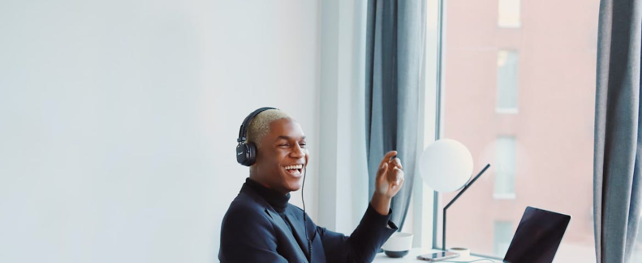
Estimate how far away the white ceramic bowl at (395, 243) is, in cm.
220.7
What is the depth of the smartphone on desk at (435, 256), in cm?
217.2
